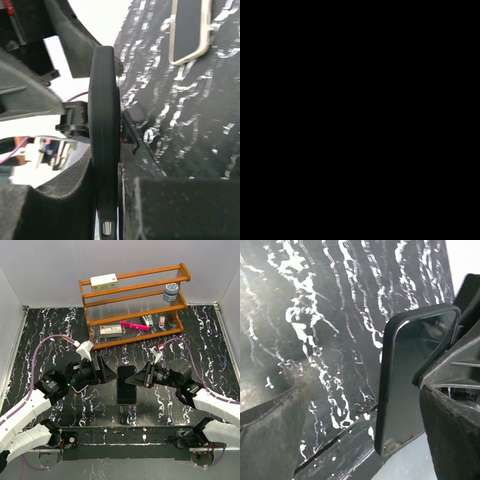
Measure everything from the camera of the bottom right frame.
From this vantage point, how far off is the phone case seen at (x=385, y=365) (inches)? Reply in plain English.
Along the camera's viewing axis, the phone case seen at (x=385, y=365) is 6.3 inches out.

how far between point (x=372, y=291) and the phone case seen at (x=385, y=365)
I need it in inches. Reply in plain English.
The vector from point (x=372, y=291) to the phone case seen at (x=385, y=365) has a length of 11.2 inches.

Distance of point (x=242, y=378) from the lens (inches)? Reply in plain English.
The z-distance from the camera to point (x=242, y=378) is 10.4 inches.

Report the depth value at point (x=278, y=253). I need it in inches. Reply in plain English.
The camera is separated from point (x=278, y=253) by 11.5 inches.

